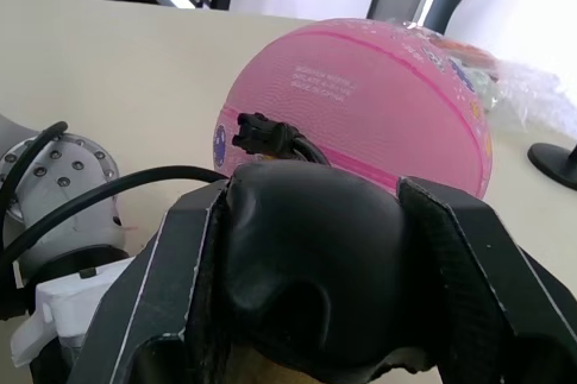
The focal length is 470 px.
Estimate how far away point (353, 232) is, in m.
0.071
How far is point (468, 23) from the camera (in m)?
0.998
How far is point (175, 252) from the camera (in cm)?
6.7
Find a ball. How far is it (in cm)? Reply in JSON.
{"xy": [368, 109], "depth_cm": 23.7}
